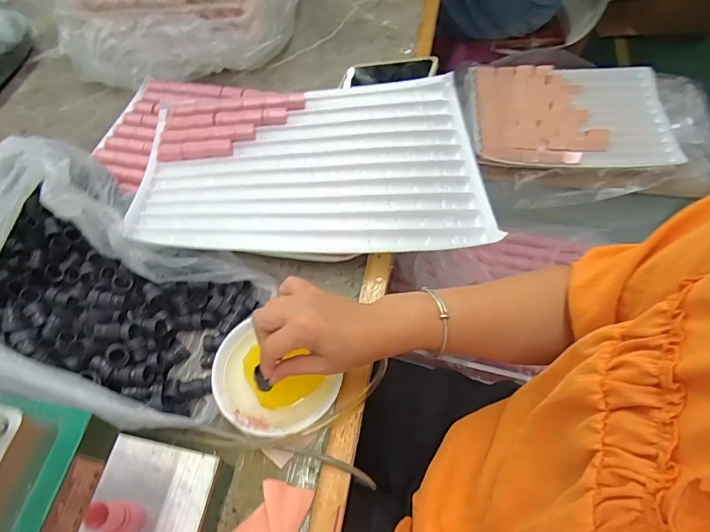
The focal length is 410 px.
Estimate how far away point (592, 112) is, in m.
0.88
